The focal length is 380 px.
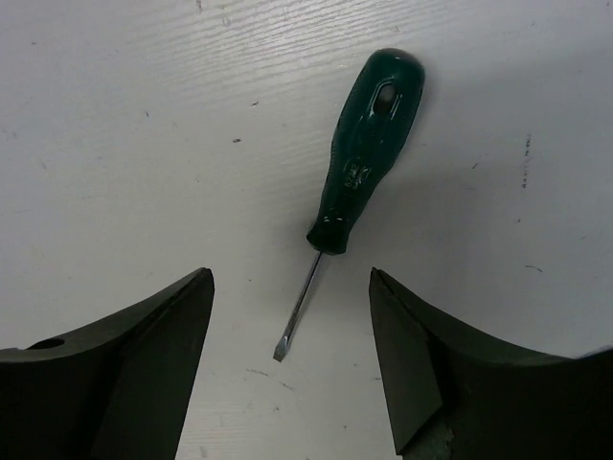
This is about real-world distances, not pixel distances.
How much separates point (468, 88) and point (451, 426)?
5.93 inches

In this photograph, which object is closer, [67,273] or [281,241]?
[281,241]

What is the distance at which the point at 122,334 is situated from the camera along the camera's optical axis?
81mm

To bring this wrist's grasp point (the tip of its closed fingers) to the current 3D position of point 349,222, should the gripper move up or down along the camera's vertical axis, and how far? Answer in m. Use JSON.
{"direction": "up", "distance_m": 0.023}

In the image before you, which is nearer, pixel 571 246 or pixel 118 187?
pixel 571 246

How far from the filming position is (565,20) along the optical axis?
0.152 meters

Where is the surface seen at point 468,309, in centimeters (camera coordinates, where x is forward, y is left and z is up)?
(21.6, -9.4, -4.2)

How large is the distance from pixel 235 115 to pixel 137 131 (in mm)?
59

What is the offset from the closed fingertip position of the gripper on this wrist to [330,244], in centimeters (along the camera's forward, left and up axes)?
(4.2, -1.9, 1.2)

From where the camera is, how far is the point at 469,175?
0.185 meters

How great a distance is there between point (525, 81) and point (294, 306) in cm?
17.0

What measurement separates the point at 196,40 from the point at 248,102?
0.038m

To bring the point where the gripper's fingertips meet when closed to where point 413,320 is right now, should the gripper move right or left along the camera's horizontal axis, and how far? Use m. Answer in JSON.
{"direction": "right", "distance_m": 0.033}

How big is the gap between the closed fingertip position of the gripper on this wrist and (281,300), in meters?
0.093

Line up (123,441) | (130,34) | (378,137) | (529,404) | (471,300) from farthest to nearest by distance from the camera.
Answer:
1. (471,300)
2. (130,34)
3. (378,137)
4. (123,441)
5. (529,404)

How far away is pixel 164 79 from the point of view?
19.3 centimetres

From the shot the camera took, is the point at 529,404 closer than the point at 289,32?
Yes

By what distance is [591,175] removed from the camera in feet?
0.574

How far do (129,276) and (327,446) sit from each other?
195 millimetres

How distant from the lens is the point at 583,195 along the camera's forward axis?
0.179 metres

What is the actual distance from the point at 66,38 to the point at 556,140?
0.249 metres

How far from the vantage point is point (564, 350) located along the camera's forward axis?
216 millimetres

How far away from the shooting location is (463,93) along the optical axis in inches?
6.70

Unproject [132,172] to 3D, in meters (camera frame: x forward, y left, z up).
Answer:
(0.220, 0.103, 0.037)

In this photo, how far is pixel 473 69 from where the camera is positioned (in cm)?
16.6

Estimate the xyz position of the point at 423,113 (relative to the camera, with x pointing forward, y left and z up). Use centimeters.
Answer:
(17.7, -5.5, 5.8)

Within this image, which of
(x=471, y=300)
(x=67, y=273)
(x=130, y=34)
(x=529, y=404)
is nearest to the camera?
(x=529, y=404)
